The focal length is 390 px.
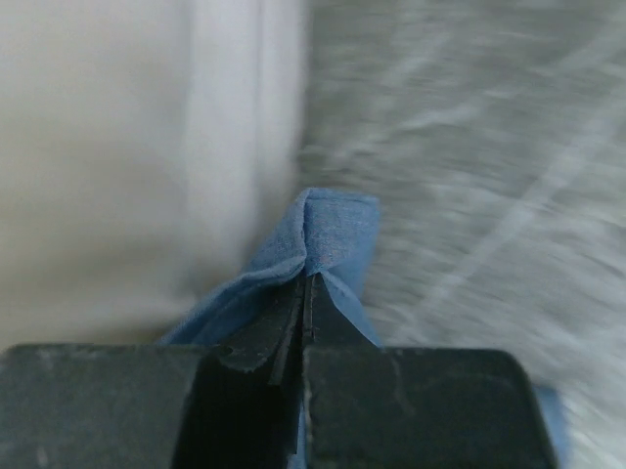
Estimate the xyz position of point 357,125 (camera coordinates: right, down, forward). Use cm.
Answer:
(2.4, -7.0, 25.3)

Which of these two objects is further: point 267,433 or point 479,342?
point 479,342

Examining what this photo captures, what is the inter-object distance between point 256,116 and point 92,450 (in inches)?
9.54

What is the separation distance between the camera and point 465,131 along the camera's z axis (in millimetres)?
221

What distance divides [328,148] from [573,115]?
0.14 meters

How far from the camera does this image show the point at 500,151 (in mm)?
214

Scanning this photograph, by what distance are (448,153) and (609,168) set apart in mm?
80

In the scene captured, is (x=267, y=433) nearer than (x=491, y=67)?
Yes

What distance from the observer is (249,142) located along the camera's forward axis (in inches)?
9.87

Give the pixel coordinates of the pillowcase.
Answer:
[333, 229]

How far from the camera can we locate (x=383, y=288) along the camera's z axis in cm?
27.2

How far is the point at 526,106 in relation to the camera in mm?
202

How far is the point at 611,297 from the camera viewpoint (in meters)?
0.20

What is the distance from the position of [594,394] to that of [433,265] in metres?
0.12

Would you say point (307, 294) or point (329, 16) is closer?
point (307, 294)

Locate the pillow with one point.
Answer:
(108, 166)

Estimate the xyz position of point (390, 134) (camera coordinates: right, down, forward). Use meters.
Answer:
(0.044, -0.062, 0.243)

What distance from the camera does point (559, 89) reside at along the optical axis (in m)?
0.19

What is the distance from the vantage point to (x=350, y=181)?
26.5 centimetres
